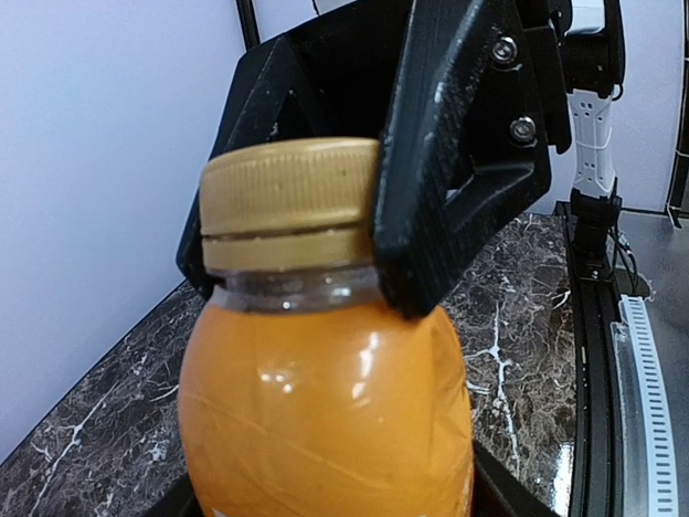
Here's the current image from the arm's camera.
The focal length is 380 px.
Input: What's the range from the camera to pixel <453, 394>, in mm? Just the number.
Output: 69
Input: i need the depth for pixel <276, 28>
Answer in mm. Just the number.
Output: 832
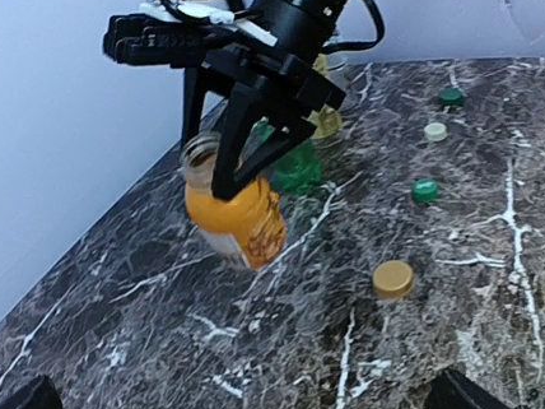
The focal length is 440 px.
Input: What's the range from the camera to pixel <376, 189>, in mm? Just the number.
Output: 532
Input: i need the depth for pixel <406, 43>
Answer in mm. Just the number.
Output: 845
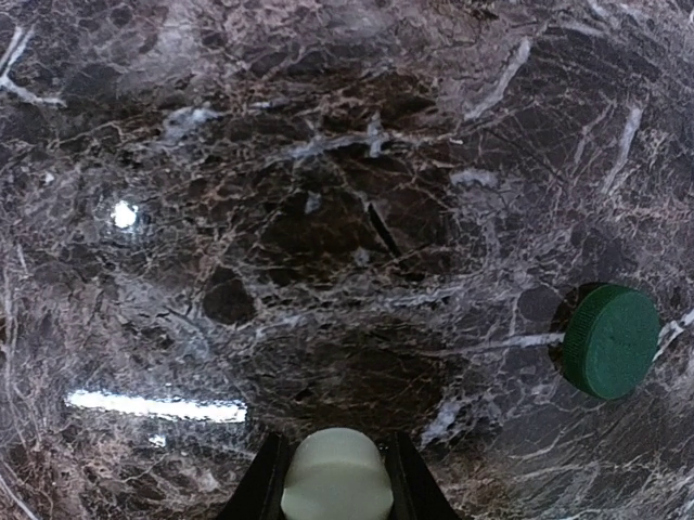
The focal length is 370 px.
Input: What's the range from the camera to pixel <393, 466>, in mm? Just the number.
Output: 81
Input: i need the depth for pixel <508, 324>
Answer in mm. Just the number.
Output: 107
